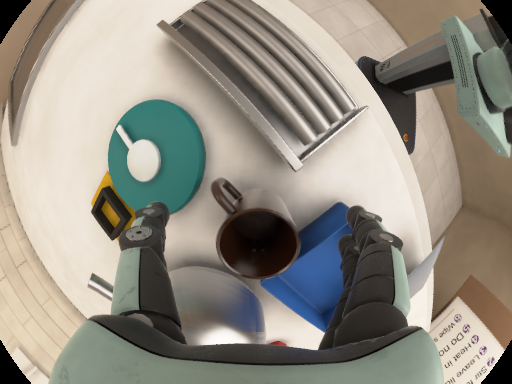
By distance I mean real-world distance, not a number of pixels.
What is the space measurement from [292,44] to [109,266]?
0.556 metres

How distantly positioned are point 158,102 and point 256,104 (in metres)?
0.136

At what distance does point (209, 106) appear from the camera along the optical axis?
21.8 centimetres

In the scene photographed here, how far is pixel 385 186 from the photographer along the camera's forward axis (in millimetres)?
242

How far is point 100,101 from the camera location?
0.209 metres

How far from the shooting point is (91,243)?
0.287 m

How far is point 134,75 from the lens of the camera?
0.659 ft

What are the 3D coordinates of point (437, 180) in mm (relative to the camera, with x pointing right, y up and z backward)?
(1790, 113, -1097)

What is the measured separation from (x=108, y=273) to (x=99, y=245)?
0.285 feet

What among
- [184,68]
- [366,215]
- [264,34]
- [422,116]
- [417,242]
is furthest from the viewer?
[422,116]

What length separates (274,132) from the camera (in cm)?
18.4

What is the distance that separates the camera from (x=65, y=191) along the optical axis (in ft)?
0.838

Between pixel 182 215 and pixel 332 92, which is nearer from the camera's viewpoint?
pixel 332 92

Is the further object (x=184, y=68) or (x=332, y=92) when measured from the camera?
(x=184, y=68)

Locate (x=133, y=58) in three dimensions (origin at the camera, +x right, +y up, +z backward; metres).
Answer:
(-0.210, 0.229, -0.192)

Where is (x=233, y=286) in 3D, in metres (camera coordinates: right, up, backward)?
(-0.033, -0.138, -0.233)

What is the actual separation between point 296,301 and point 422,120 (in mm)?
1745

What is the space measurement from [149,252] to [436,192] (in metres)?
2.142

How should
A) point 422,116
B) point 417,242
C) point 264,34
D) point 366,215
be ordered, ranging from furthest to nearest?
point 422,116, point 417,242, point 264,34, point 366,215

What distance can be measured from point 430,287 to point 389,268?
65.5 centimetres

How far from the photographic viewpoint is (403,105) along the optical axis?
0.733m

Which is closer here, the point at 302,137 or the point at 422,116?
the point at 302,137

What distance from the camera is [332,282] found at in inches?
11.32
